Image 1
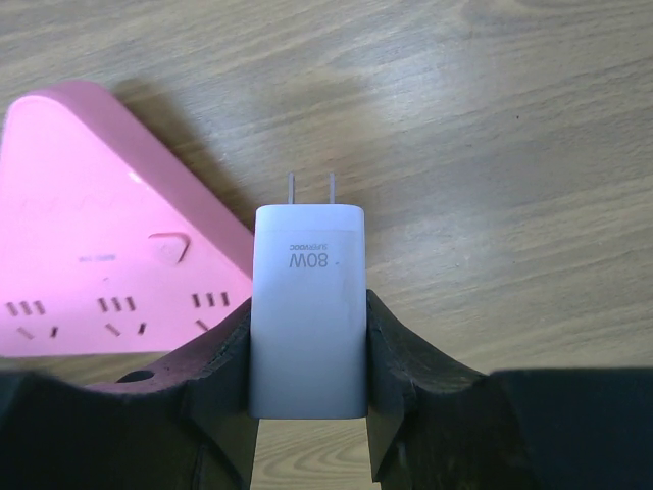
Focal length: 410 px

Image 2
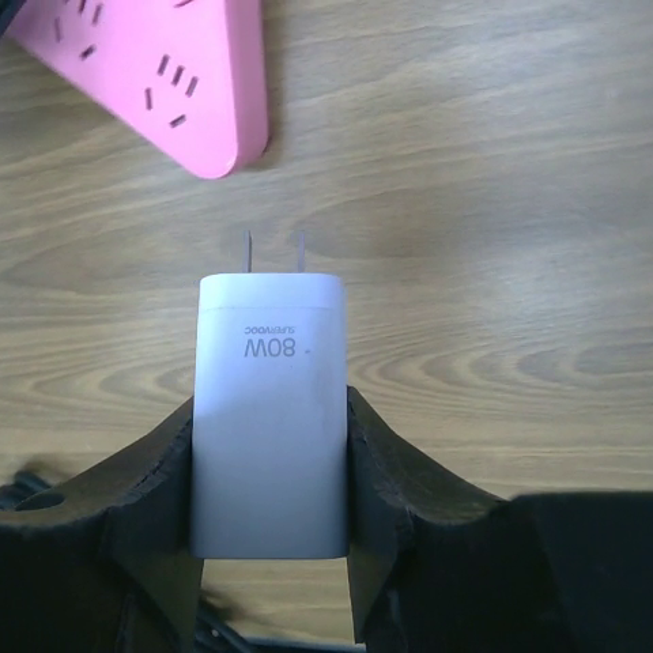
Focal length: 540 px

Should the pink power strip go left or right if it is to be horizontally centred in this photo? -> right
